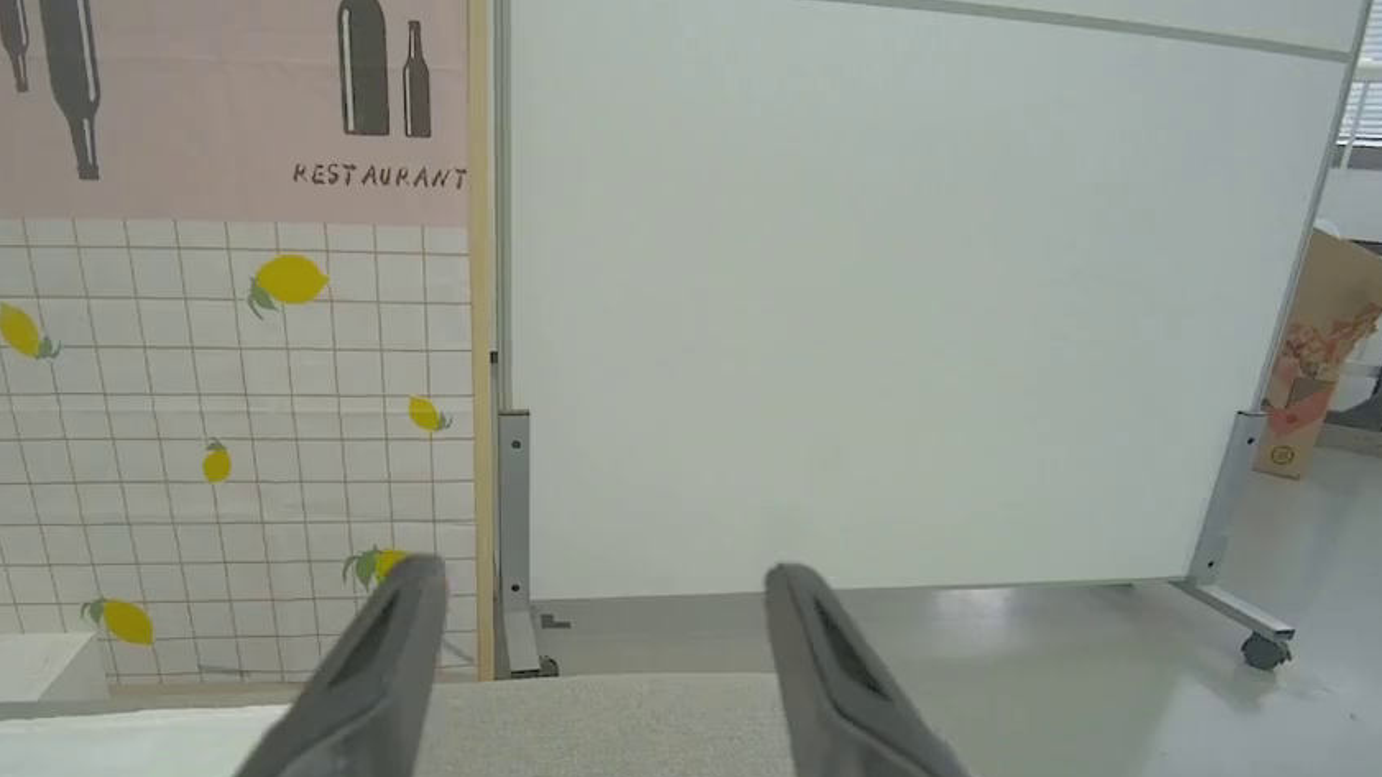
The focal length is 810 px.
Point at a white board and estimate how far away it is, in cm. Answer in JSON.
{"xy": [909, 234], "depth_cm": 108.0}
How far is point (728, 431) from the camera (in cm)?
115.0
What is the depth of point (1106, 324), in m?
1.161
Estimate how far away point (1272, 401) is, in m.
2.102
